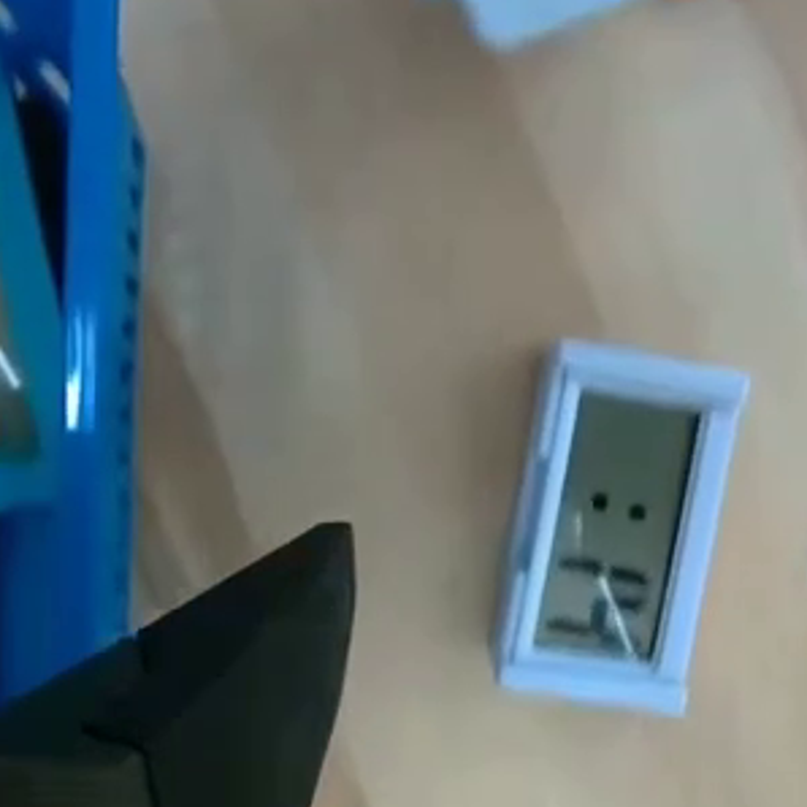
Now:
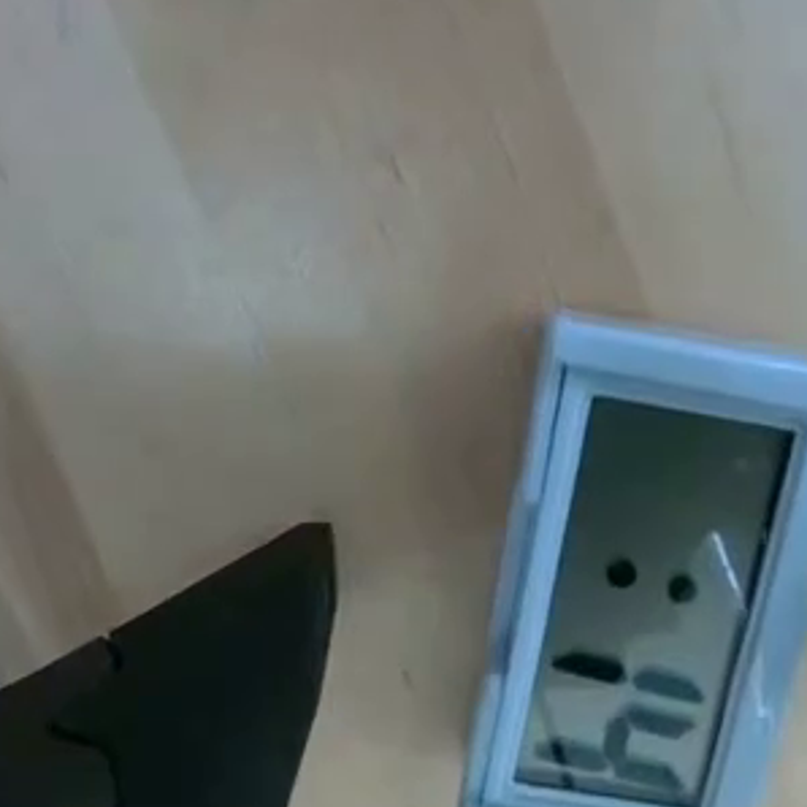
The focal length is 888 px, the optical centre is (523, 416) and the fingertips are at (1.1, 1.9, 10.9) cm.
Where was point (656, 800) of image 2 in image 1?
[624, 657]
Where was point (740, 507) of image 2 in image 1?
[669, 460]
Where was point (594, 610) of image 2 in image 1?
[583, 526]
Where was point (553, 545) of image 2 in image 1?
[558, 484]
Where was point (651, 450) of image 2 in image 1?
[616, 425]
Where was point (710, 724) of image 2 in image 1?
[656, 605]
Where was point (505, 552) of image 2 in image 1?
[523, 491]
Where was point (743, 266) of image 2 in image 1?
[667, 317]
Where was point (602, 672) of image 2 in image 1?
[588, 569]
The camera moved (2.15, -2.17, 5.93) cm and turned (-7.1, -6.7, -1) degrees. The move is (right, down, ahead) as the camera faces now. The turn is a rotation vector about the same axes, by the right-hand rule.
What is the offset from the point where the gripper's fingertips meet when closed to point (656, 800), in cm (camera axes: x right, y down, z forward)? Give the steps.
In image 1: (624, 657)
Lens distortion: small
With the camera's turn undone = (624, 657) rotated by (7.1, 6.7, 1) degrees = (724, 548)
Parallax in y = 548 - 800 = -252 px
Pixels from centre = 548 - 416 = 132 px
Depth = (focal length × move down - pixels from centre × move ahead) / parallax = (888 × (-2.17) - 132 × 5.93) / (-252) = (-1926.96 - 782.76) / (-252) = -2709.72 / (-252) = 10.8 cm
Right of the camera = (x - centre x) × depth / focal length = (656 - 523) × 10.8 / 888 = 1.6 cm
Down from the camera = (y - centre y) × depth / focal length = (800 - 416) × 10.8 / 888 = 4.7 cm
From the fingertips = (right, down, depth) - fingertips = (1.6, 4.7, 10.8) - (1.1, 1.9, 10.9) = (0.5, 2.8, -0.1) cm
Between the fingers? no
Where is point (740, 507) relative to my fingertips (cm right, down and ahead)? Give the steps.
In image 1: (669, 460)
Lens distortion: small
With the camera's turn undone = (669, 460) rotated by (7.1, 6.7, 1) degrees = (779, 353)
Parallax in y = 353 - 507 = -154 px
Pixels from centre = 353 - 416 = -63 px
Depth = (focal length × move down - pixels from centre × move ahead) / parallax = (888 × (-2.17) - (-63) × 5.93) / (-154) = (-1926.96 - (-373.59)) / (-154) = -1553.37 / (-154) = 10.1 cm
Right of the camera = (x - centre x) × depth / focal length = (740 - 523) × 10.1 / 888 = 2.5 cm
Down from the camera = (y - centre y) × depth / focal length = (507 - 416) × 10.1 / 888 = 1.0 cm
From the fingertips = (right, down, depth) - fingertips = (2.5, 1.0, 10.1) - (1.1, 1.9, 10.9) = (1.4, -0.9, -0.8) cm
Between the fingers? maybe
